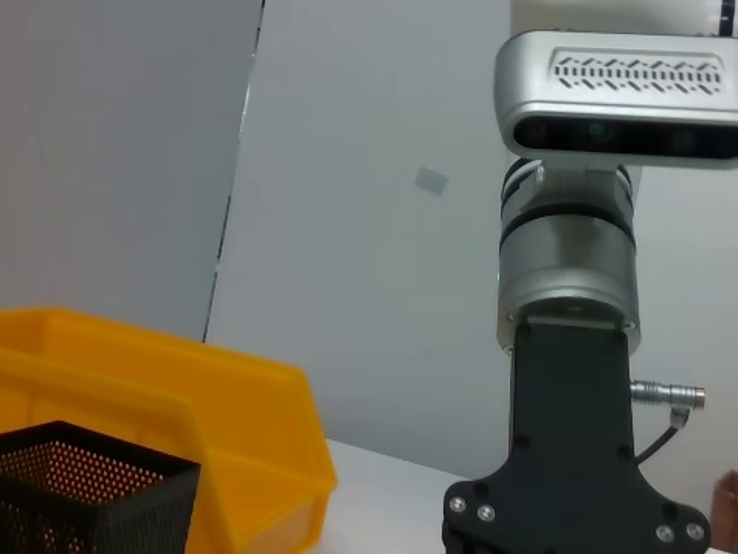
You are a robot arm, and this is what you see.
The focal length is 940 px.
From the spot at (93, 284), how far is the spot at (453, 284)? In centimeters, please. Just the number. 36.2
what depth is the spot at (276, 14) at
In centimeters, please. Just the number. 94.8
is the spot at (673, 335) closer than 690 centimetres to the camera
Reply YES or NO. YES
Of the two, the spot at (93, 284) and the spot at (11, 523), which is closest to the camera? spot at (11, 523)
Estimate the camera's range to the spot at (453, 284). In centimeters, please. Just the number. 95.9
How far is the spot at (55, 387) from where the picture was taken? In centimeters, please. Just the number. 46.5
